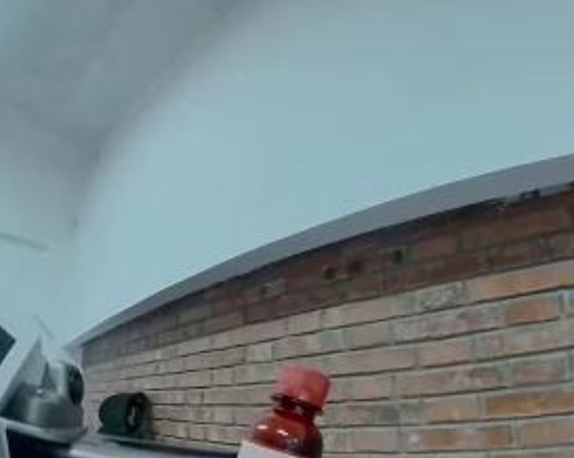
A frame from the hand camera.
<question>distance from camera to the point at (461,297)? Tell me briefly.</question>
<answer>Approximately 55.6 cm.</answer>
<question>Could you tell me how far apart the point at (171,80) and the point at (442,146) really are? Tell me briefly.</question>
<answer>About 201.2 cm apart.</answer>
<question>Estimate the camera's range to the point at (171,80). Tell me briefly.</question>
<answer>Around 212.2 cm.</answer>
